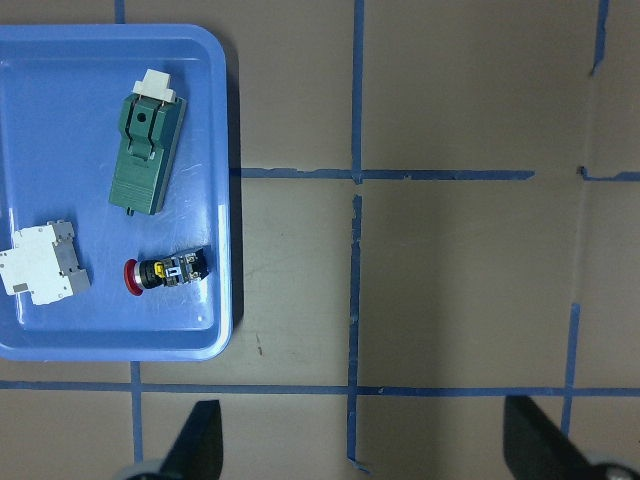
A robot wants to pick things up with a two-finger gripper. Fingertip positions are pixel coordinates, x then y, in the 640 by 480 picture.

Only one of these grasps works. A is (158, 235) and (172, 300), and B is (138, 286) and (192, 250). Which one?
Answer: A

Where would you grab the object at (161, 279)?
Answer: [[164, 244], [174, 289]]

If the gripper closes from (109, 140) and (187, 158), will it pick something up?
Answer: Yes

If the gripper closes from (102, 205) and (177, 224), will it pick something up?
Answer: No

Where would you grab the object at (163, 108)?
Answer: [[114, 138], [183, 155]]

